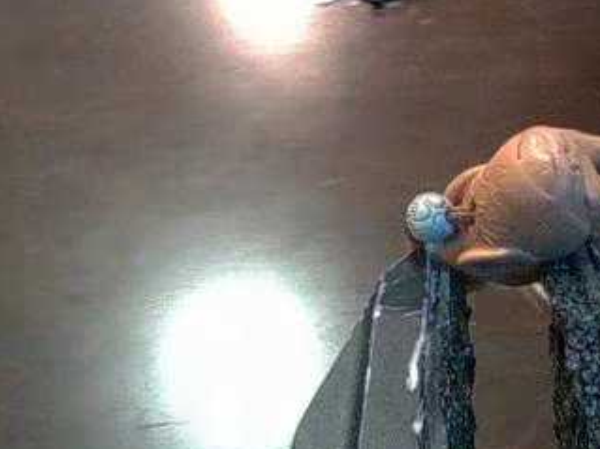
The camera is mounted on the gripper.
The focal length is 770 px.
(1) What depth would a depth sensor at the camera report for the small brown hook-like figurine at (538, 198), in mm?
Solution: 84
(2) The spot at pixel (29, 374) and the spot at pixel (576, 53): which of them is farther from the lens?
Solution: spot at pixel (576, 53)
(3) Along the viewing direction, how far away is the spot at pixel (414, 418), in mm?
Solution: 73
